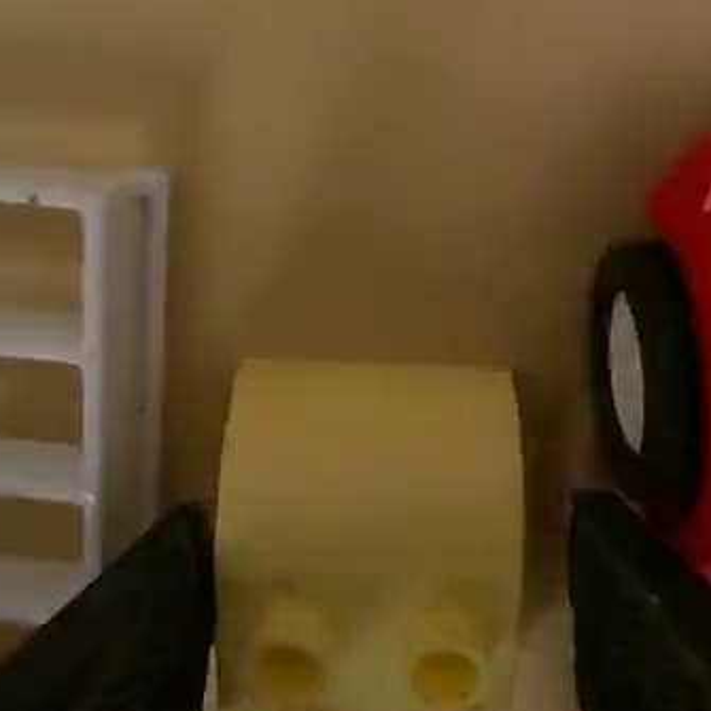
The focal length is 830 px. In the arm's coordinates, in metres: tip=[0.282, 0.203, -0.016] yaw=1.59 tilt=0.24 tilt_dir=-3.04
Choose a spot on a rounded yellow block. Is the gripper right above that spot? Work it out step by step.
Rounded yellow block: at (368, 457)
Where the gripper would land: (395, 542)
Offset right in the image ~ -0.003 m
Offset up in the image ~ 0.015 m
Image right, in the arm's axes = (cos(yaw), sin(yaw)) = (cos(1.59), sin(1.59)) = (-0.019, 1.000)
Image up, in the arm's axes = (-sin(yaw), cos(yaw)) = (-1.000, -0.019)
Move = offset right * image right + offset up * image up = -0.003 * (-0.019, 1.000) + 0.015 * (-1.000, -0.019) = (-0.015, -0.003) m
Target = tip + move = (0.282, 0.203) + (-0.015, -0.003) = (0.267, 0.200) m
Length of the move = sqrt((-0.015)**2 + (-0.003)**2) = 0.015 m
Lined up (within 0.02 m)? 0.015 < 0.02, so yes
